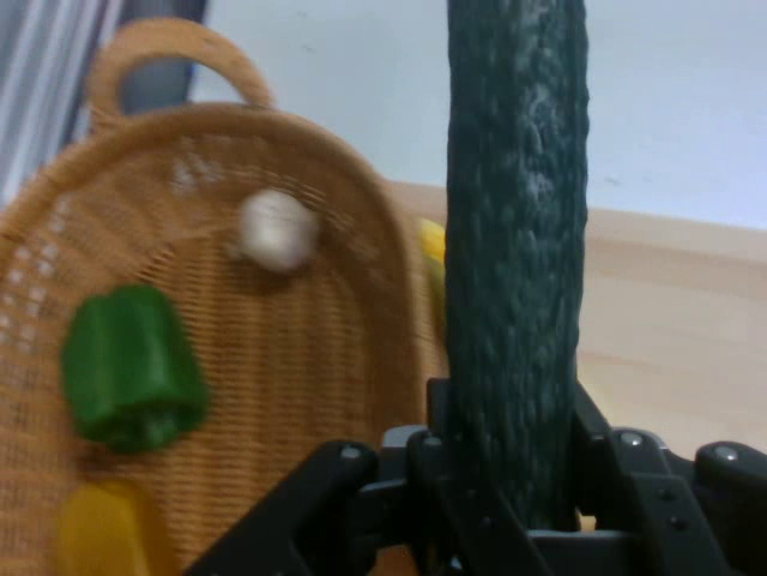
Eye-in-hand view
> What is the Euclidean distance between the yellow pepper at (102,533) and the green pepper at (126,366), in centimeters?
8.1 cm
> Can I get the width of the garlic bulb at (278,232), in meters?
0.048 m
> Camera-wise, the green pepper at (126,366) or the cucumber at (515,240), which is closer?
the cucumber
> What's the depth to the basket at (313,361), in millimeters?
425 mm
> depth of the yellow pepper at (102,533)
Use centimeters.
35.0 cm
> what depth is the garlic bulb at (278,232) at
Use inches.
16.5 in
